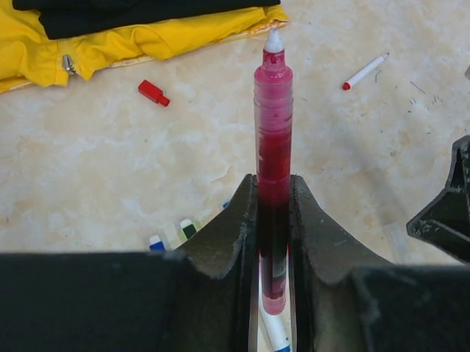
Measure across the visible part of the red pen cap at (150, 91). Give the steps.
Actual size ~ 3.5 cm
Edges: (140, 84), (169, 103)
Size in pixels = sqrt((169 - 140)**2 + (103 - 84)**2) = 35 px
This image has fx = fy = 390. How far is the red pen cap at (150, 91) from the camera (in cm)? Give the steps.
Depth = focal length * actual size / size in pixels = 390 * 3.5 / 35 = 39.0 cm
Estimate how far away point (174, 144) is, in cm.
40.2
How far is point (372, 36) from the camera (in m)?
0.510
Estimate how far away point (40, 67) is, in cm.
38.1
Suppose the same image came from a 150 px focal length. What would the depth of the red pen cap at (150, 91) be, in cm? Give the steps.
Depth = focal length * actual size / size in pixels = 150 * 3.5 / 35 = 15.0 cm
